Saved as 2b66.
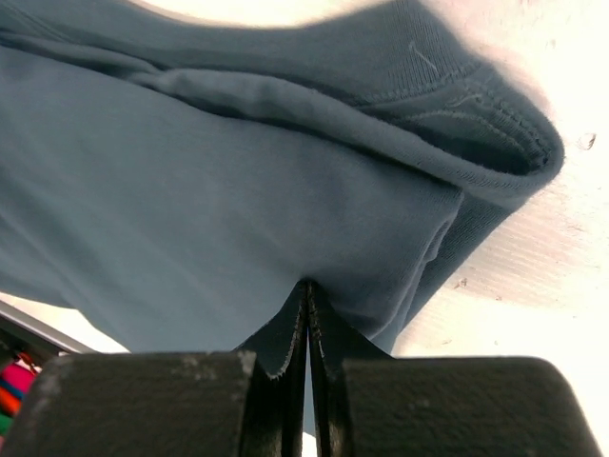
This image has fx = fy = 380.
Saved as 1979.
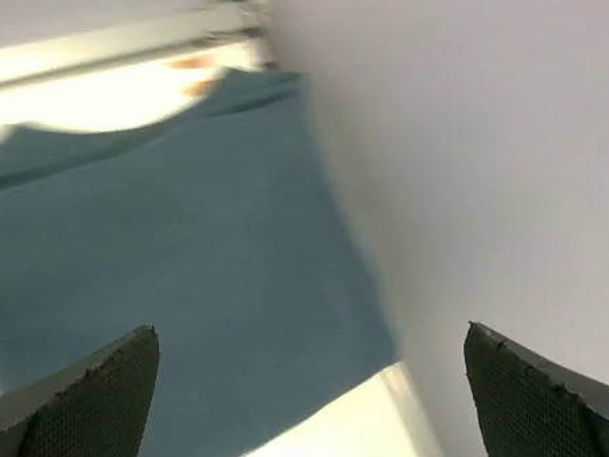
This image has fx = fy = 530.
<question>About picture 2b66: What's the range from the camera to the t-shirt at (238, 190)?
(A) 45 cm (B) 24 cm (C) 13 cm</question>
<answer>C</answer>
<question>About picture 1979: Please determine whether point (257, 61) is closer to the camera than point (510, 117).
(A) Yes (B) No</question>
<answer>B</answer>
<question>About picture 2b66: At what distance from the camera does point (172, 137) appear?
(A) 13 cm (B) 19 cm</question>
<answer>A</answer>
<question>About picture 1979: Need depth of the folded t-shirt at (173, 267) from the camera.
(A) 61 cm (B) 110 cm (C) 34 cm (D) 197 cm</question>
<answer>C</answer>
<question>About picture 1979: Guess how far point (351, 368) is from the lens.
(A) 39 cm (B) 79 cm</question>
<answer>A</answer>
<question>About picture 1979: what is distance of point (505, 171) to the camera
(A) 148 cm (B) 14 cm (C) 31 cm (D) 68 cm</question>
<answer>C</answer>
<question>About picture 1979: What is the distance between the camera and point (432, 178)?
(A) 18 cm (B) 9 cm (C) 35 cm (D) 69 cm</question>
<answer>C</answer>
